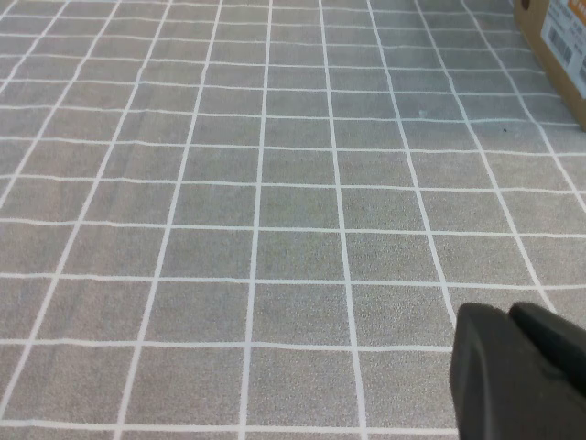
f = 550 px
Give the 3D distance separating pixel (x=577, y=188) and pixel (x=411, y=132). Measure in inches. Just the number.

4.3

Work out how far pixel (x=267, y=43) is from the camera's viewpoint. Measure in inches. Just the number.

18.8

Estimate depth: pixel (x=577, y=188). Measure in inches. Just the number.

13.4

distance from camera to pixel (x=189, y=30)? Measure in inches. Just the number.

19.3

What's the camera depth reading for pixel (x=401, y=343)? Measure in inches. Just the number.

10.0

Farther one, pixel (x=574, y=52) or pixel (x=560, y=348)?

pixel (x=574, y=52)

